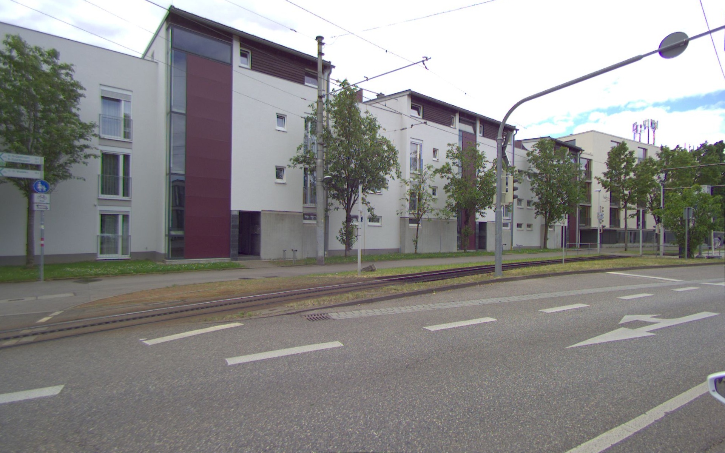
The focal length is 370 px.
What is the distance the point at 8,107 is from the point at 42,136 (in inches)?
50.0

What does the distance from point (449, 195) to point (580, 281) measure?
18345 millimetres

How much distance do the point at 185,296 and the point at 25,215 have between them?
1014 cm

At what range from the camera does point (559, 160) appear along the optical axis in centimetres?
3289

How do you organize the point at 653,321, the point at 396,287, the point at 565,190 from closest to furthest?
the point at 653,321
the point at 396,287
the point at 565,190

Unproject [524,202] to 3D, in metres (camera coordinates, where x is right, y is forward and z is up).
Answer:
(15.92, 37.17, 2.59)

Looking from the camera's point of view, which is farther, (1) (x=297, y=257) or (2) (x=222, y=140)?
(1) (x=297, y=257)

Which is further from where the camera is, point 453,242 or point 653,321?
point 453,242

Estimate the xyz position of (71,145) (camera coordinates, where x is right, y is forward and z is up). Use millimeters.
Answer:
(-11510, 14575, 3146)

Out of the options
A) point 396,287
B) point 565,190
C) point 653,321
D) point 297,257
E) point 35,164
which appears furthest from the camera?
point 565,190

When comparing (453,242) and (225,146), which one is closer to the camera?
(225,146)

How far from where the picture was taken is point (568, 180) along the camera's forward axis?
109 feet

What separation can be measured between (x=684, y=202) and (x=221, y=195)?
2600 centimetres

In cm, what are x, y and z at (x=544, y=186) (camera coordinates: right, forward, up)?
(1636, 3395, 377)

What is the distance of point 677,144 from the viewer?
1465 inches

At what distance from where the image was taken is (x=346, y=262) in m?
18.2

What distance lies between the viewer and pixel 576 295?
349 inches

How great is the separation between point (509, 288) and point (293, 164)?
14.2m

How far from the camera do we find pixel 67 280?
474 inches

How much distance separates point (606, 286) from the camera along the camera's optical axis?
33.9 ft

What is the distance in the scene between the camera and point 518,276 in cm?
1199

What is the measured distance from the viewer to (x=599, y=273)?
13.3 m

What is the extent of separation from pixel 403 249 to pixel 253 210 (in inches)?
426
